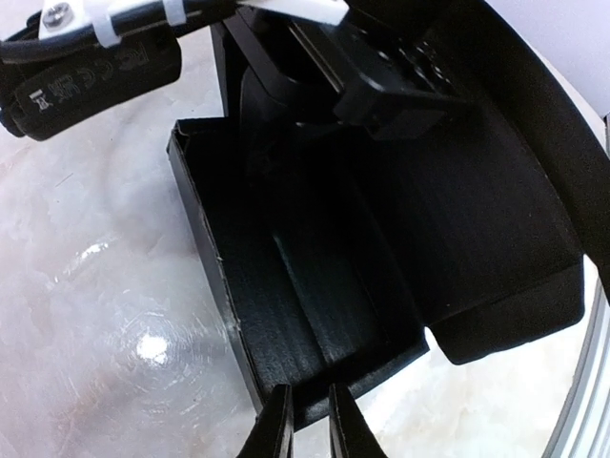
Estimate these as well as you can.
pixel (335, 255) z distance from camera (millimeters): 156
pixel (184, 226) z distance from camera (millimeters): 161
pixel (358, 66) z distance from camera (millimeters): 73
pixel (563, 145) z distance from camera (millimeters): 84
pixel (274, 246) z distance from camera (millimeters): 142
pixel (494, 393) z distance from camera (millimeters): 163
